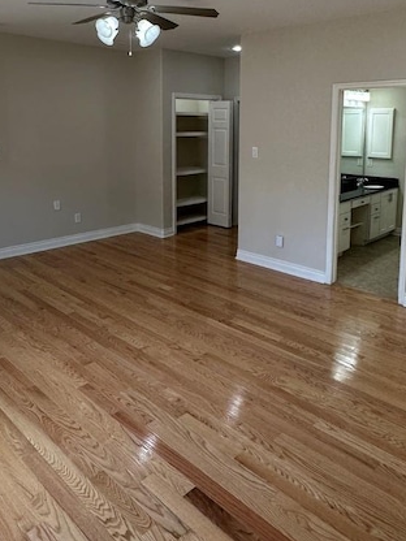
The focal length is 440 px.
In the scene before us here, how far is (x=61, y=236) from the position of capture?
602 cm

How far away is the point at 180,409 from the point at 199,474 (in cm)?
49

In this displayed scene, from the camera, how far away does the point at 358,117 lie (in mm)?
6137

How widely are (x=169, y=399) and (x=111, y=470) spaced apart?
584 mm

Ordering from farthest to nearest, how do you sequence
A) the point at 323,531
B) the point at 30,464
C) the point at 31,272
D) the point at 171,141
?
the point at 171,141, the point at 31,272, the point at 30,464, the point at 323,531

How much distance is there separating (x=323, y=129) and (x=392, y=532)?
330cm

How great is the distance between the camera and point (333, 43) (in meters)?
3.88

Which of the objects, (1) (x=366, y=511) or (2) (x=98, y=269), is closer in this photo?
(1) (x=366, y=511)

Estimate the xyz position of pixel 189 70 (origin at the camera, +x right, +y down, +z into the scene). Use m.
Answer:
(-0.20, -2.96, 6.01)

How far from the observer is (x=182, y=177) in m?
7.26

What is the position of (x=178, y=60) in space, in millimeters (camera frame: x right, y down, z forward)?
(-349, -3023, 5819)

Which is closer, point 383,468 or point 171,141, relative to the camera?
point 383,468

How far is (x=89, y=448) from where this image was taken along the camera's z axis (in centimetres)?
252

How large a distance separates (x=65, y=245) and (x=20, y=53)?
8.18 feet

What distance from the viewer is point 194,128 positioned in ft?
22.5

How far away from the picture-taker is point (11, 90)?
4997mm

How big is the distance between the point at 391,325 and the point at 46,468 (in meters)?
2.72

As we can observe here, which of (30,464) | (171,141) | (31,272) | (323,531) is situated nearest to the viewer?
(323,531)

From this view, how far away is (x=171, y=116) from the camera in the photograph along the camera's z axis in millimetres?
5957

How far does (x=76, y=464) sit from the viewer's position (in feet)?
7.94

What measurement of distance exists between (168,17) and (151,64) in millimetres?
1947

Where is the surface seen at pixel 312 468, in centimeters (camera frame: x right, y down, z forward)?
(54, 91, 237)

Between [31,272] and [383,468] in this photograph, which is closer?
[383,468]
